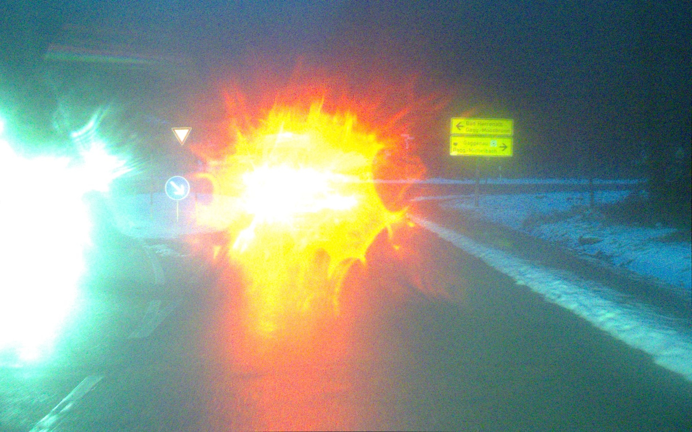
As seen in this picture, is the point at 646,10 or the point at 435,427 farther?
the point at 646,10

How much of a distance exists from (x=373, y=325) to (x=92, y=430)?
545cm

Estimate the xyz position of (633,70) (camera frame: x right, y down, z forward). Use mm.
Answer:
(7432, -3588, 31659)

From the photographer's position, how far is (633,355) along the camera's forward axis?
35.4 ft

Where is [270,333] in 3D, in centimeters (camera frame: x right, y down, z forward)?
(-72, 120, 1215)

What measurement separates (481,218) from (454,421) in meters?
36.2

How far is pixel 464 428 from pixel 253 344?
4.04 m

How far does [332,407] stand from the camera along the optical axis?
8138mm

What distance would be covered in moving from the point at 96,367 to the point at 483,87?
34617 mm

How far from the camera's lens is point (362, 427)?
7.54m

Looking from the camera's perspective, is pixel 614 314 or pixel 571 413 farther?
pixel 614 314

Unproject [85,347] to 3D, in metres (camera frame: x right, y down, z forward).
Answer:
(-2.32, 1.22, 11.13)

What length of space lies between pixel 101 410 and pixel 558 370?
3.72 meters

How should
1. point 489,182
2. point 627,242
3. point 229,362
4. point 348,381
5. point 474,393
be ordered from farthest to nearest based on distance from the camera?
point 489,182 > point 627,242 > point 229,362 > point 348,381 > point 474,393

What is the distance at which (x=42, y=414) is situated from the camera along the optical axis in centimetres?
802

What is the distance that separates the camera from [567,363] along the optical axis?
1009 centimetres

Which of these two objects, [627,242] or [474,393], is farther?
[627,242]

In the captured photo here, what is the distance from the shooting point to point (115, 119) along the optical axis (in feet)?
99.6

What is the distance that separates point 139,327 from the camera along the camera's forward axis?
12.6 meters

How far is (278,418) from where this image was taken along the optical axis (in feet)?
25.6

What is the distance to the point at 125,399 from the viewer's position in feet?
28.5

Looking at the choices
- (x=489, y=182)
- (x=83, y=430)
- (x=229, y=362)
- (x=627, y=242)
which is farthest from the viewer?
(x=489, y=182)

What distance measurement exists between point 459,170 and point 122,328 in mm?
32100
